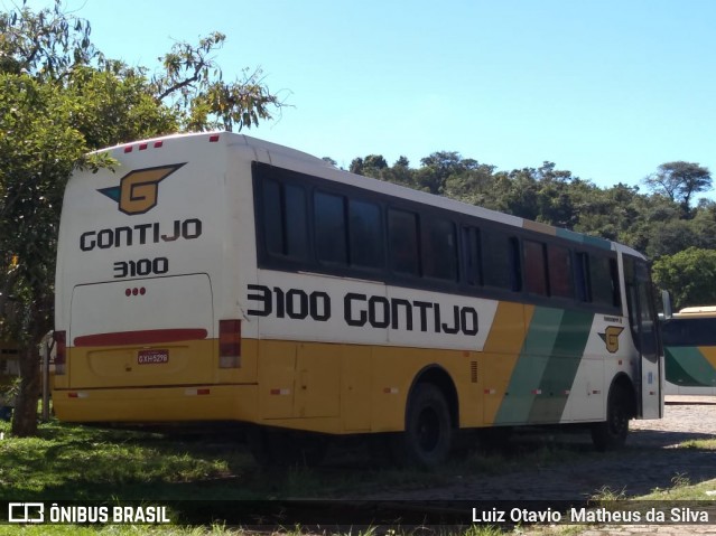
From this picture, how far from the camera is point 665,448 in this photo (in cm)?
1527

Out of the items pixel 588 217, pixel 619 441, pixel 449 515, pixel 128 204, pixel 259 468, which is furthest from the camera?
pixel 588 217

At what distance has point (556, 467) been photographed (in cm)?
1246

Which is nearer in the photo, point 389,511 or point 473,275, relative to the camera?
point 389,511

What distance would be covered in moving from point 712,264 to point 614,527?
56585 mm

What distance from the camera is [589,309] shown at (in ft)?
49.3

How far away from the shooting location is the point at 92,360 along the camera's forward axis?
954cm

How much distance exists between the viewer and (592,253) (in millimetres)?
15310

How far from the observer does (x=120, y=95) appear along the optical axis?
12.6m

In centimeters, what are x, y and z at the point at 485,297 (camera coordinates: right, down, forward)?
(169, 39, 1252)

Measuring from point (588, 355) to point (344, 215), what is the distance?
6266 millimetres

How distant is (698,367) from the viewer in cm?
3218

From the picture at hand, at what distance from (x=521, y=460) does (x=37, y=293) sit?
6918 millimetres

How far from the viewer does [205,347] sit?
8.76 metres

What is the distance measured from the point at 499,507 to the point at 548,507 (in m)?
0.45

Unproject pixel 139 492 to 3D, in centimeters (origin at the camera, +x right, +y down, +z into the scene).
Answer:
(-209, 216, 908)

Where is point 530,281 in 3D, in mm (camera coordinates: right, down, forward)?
(2476, 193, 13592)

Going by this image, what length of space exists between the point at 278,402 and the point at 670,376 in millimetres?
26796

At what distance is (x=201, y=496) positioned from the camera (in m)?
8.99

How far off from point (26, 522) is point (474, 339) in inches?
253

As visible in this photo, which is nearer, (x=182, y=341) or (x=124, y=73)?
(x=182, y=341)

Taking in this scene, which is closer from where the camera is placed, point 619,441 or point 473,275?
point 473,275

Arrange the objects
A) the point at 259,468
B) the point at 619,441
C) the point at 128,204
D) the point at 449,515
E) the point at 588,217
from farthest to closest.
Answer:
the point at 588,217, the point at 619,441, the point at 259,468, the point at 128,204, the point at 449,515
